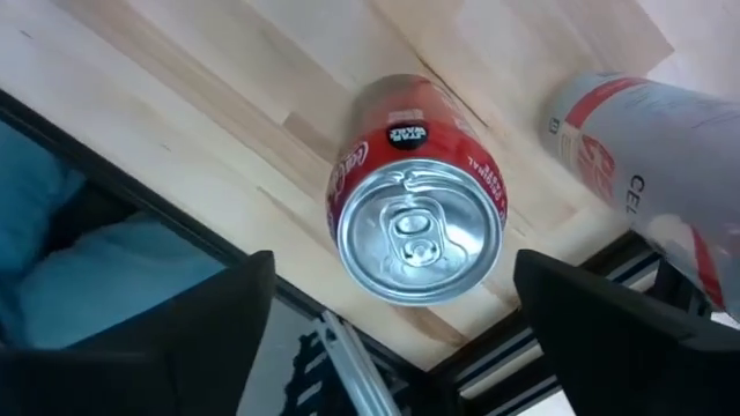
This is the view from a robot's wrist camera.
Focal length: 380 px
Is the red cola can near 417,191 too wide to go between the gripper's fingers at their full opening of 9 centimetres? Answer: No.
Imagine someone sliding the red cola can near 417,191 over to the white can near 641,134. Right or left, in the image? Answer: right
